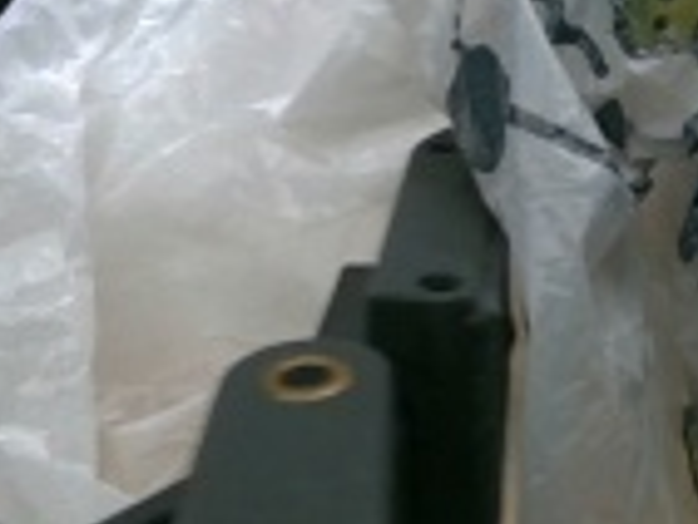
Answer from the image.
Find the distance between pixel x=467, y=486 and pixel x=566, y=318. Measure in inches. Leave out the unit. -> 0.7
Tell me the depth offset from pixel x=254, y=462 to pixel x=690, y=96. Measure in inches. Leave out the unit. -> 1.1
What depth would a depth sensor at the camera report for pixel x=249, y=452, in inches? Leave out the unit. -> 2.7
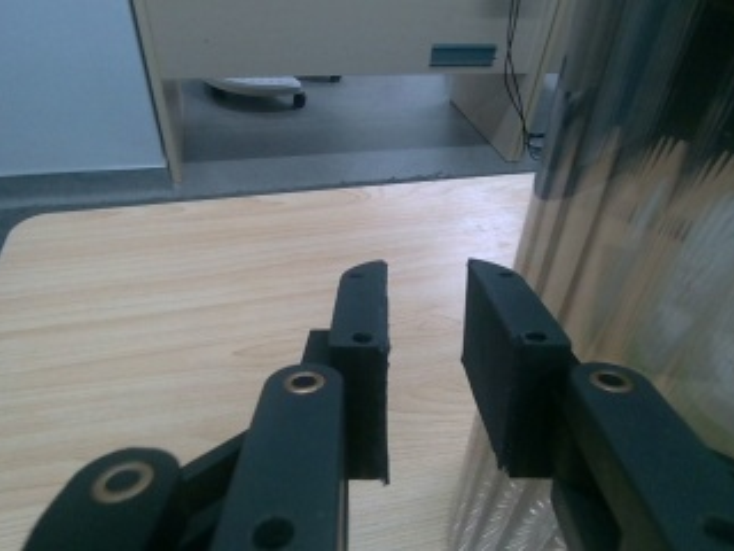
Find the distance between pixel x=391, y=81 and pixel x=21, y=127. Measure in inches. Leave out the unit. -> 58.7
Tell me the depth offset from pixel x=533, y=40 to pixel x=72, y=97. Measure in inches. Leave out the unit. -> -8.9
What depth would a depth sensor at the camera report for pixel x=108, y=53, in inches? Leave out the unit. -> 49.0
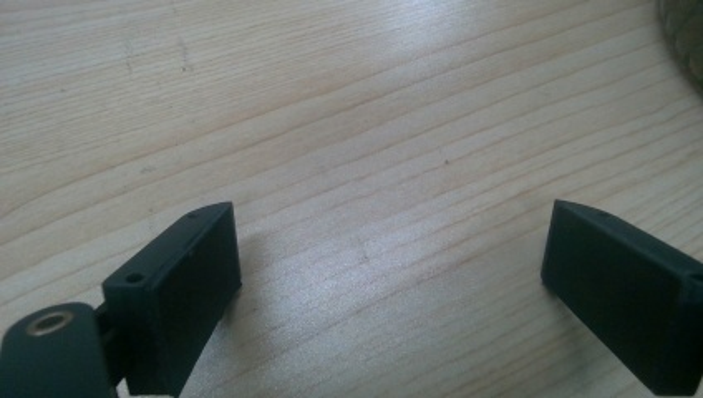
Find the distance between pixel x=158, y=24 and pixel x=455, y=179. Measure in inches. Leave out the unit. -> 5.3
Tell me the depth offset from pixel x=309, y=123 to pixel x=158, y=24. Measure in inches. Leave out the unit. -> 0.8
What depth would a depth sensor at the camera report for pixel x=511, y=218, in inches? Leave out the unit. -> 4.3
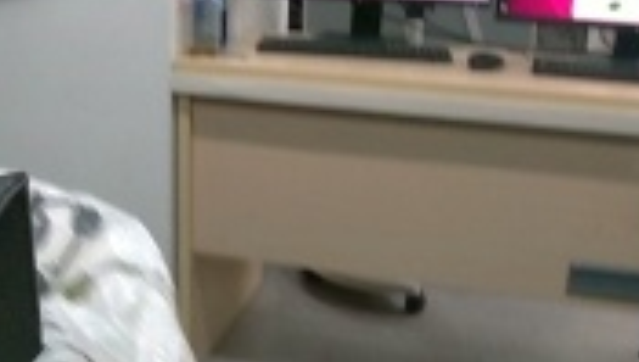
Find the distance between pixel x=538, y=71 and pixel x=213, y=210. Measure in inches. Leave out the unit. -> 29.0
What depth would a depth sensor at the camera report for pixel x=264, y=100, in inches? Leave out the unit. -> 61.8
